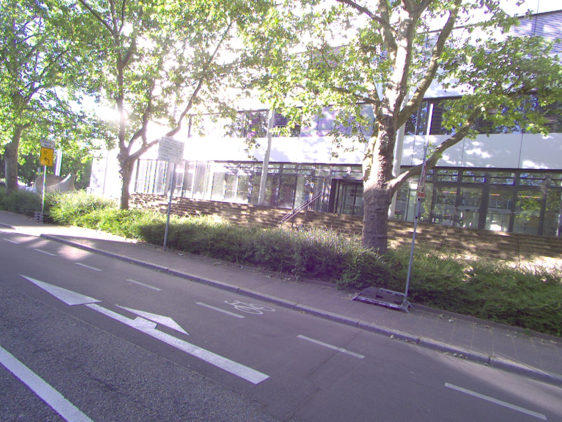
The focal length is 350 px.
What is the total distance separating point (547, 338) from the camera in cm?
636

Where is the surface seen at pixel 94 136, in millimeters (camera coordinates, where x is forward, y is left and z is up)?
(13825, 7542, 2875)

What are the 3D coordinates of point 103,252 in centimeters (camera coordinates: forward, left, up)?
(990, 519, -116)

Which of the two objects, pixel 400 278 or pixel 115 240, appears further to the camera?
pixel 115 240

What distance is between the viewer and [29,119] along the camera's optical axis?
66.1 feet

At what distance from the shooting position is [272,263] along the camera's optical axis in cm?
953

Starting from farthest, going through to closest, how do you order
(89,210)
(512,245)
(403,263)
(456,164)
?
1. (456,164)
2. (89,210)
3. (512,245)
4. (403,263)

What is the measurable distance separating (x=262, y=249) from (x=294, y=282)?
4.21ft

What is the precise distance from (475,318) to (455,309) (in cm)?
36

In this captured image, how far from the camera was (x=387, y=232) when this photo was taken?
881 centimetres

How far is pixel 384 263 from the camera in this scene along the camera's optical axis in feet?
26.6

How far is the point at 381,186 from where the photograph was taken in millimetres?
8727

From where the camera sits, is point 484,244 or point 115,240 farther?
point 484,244

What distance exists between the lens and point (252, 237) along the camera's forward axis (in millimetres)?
10108

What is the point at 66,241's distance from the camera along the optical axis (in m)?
10.9

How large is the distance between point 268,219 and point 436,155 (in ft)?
34.2

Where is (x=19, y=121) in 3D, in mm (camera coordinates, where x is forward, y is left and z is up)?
(17194, 13269, 4369)

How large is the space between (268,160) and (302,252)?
40.5 ft

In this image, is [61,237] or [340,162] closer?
[61,237]

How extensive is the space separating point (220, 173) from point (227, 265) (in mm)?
19212

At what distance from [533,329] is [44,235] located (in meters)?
13.9

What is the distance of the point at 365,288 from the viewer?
8.22 meters

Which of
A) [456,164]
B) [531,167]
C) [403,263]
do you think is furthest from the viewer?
[456,164]
